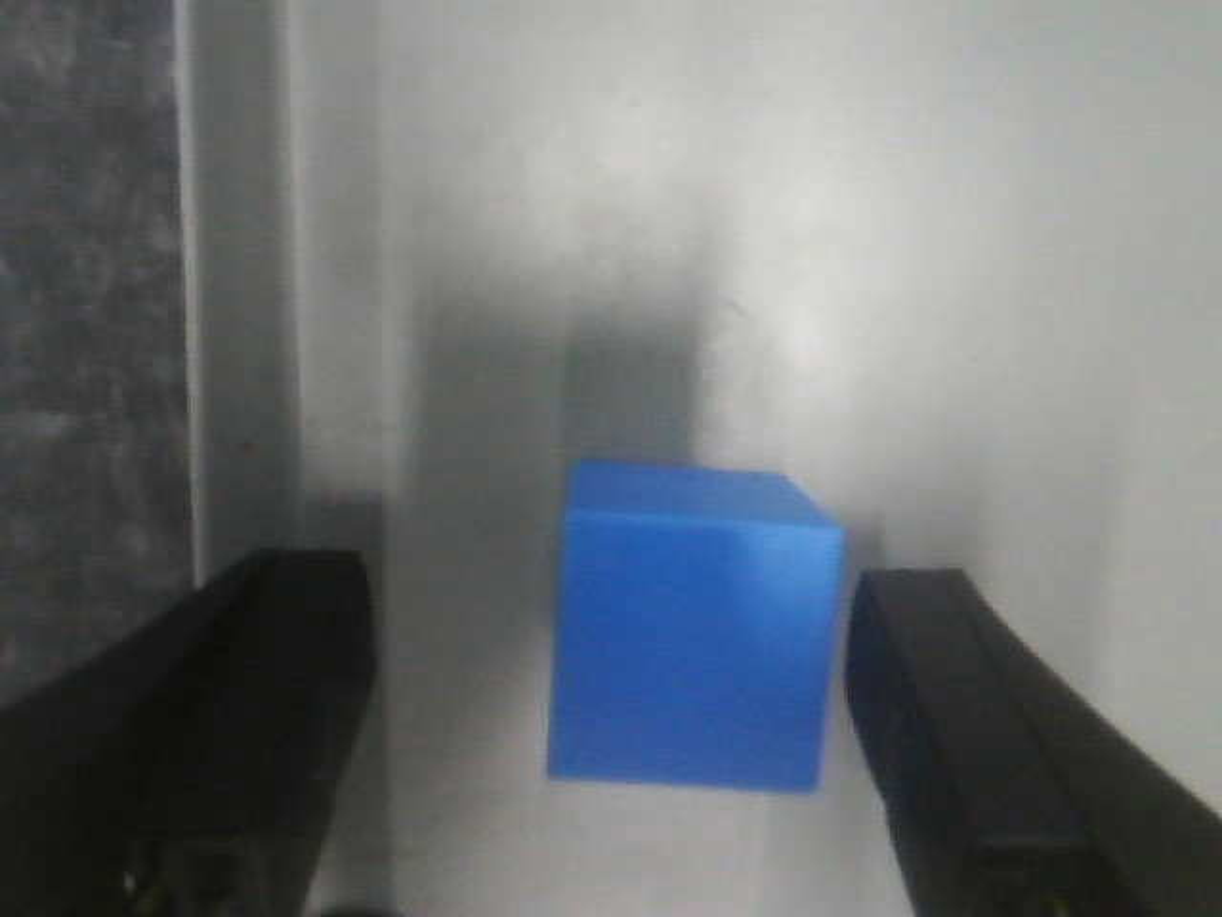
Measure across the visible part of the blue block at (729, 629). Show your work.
Physical size ~ 3.3 cm
Edge pixels: (557, 617), (833, 637)
Apparent size = sqrt((833 - 557)**2 + (637 - 617)**2) = 277 px
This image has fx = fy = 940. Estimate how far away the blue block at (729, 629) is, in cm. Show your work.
Depth = focal length * physical size / apparent size = 940 * 3.3 / 277 = 11.2 cm
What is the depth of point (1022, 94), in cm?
14.0
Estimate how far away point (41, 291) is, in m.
0.143
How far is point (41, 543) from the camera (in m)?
0.149
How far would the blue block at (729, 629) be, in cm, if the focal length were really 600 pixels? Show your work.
Depth = focal length * physical size / apparent size = 600 * 3.3 / 277 = 7.1 cm
